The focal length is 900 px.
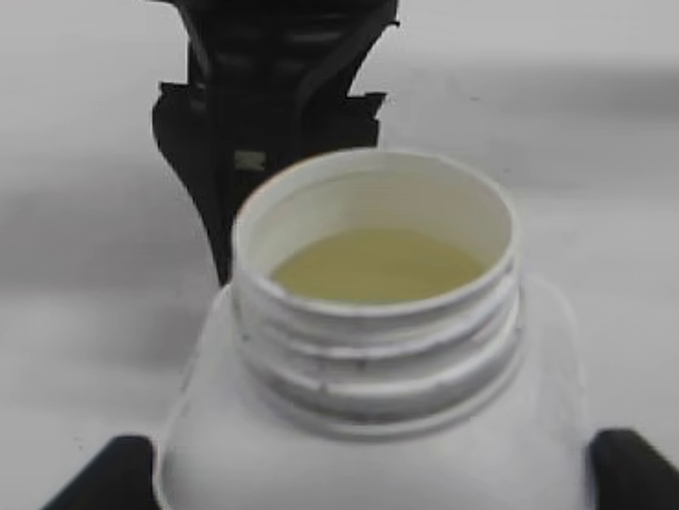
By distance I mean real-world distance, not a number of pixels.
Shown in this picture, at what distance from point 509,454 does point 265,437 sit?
1.12 inches

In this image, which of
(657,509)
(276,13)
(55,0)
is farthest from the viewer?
(55,0)

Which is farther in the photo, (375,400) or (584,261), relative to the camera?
(584,261)

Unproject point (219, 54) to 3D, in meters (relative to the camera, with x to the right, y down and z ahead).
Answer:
(-0.030, -0.050, 0.226)

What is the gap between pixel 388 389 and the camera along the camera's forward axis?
100mm

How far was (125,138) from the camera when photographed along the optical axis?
0.382 m

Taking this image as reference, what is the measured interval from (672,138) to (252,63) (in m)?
0.210

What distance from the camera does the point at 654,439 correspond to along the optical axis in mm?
246

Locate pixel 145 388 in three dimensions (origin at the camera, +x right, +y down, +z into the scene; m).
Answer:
(-0.057, 0.039, 0.268)

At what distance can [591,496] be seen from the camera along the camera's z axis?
11.2 cm

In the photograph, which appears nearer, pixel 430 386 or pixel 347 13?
pixel 430 386

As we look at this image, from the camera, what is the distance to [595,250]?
31.0 cm

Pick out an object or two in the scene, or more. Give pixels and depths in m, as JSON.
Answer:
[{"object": "bottle", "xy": [375, 455], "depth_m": 0.103}]

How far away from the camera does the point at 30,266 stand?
31.5 cm

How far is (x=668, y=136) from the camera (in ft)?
1.203

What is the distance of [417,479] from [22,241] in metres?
0.259

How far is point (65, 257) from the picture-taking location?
31.9cm

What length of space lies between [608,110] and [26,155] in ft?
0.803
